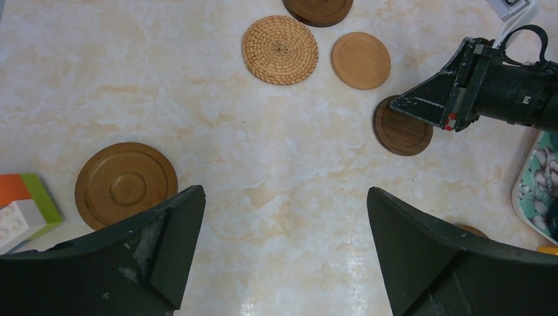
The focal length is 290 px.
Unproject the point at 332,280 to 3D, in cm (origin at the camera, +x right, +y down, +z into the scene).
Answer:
(6.0, 15.0, 34.7)

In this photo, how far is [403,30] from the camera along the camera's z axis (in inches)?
17.32

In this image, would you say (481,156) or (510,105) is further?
(481,156)

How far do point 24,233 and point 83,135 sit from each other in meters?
0.119

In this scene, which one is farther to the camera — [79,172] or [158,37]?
[158,37]

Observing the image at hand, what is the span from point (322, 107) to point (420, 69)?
0.564 ft

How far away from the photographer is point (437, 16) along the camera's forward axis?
17.97 inches

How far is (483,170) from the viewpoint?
41.0 cm

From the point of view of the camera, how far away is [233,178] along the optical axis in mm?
354

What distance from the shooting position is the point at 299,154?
0.374 meters

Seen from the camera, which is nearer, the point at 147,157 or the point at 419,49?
the point at 147,157

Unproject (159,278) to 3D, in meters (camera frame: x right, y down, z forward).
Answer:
(-0.043, 0.041, 0.097)

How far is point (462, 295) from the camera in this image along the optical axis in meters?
0.069

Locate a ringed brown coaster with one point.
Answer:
(124, 185)

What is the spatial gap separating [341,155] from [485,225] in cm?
22.6

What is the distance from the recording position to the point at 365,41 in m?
0.418

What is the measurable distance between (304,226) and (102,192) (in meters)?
0.239

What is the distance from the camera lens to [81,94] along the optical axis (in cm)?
34.8
